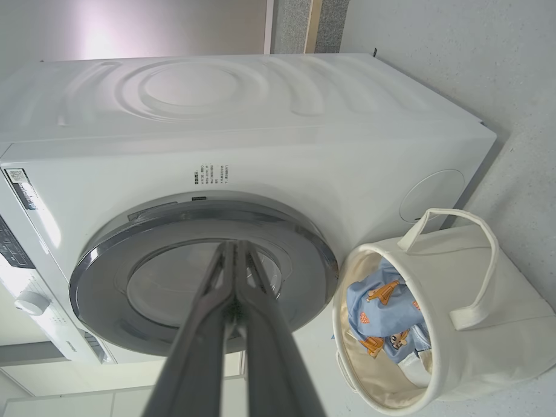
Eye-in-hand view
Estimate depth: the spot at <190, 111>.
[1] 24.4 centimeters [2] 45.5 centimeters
2
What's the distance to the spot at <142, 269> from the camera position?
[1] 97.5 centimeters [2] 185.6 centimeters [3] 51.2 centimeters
3
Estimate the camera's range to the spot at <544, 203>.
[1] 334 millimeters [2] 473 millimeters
2
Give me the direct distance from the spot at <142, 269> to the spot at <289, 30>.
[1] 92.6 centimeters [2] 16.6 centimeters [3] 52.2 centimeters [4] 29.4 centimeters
1
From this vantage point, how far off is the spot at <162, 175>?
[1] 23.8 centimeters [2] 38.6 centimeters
2
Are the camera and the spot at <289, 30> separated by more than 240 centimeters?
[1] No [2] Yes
1
